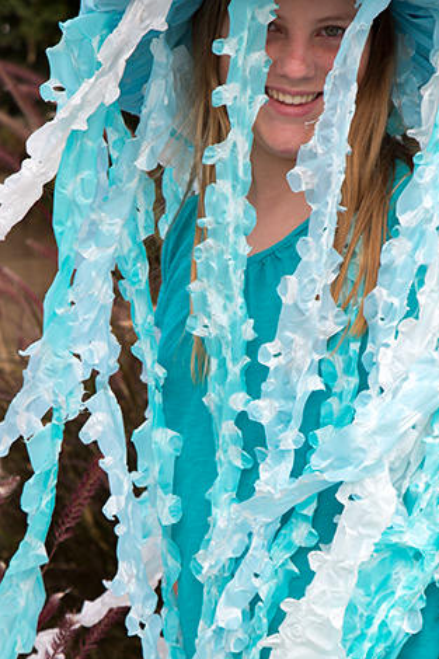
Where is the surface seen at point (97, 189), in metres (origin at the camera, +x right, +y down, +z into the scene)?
(-0.13, -0.15, 1.61)

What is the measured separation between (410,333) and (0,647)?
51 centimetres

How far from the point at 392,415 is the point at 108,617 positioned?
58 cm

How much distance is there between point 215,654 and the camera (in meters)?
1.41

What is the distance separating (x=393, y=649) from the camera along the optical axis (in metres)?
1.34

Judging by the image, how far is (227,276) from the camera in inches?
57.7

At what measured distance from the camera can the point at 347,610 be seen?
1348 mm

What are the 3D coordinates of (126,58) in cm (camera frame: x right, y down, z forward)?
(-9, -27, 149)

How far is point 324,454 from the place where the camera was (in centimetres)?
135

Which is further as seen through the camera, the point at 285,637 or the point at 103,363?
the point at 103,363

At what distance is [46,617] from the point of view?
1.83 m

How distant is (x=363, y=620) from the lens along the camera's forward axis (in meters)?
1.34

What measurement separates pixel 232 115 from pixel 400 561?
1.53 ft

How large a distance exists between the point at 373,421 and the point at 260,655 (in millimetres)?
290

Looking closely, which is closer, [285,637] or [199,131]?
[285,637]

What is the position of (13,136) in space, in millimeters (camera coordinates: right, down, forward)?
(-826, -771, 5918)

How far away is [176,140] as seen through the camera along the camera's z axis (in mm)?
1665

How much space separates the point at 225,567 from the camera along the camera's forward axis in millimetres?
1424

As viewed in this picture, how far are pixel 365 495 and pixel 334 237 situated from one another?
281 millimetres

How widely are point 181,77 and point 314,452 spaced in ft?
1.66

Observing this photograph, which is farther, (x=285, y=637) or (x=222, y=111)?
(x=222, y=111)
